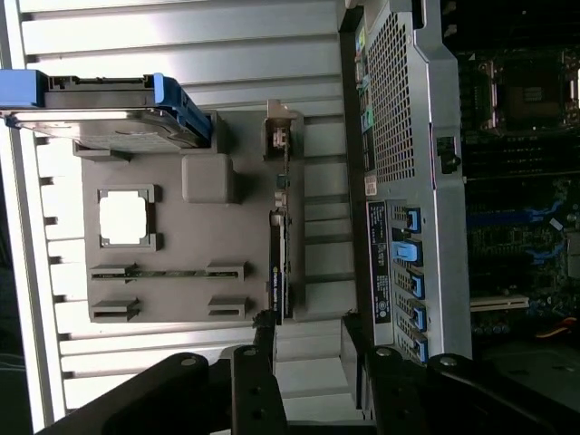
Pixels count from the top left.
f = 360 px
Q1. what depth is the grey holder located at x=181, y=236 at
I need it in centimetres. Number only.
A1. 35.3

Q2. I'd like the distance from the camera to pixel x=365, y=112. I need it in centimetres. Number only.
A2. 31.8

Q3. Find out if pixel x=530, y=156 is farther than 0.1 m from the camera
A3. yep

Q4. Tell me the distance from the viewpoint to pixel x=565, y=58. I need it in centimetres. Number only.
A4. 33.3

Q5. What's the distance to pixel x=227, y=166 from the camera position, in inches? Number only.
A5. 8.4

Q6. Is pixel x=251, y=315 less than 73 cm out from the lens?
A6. yep

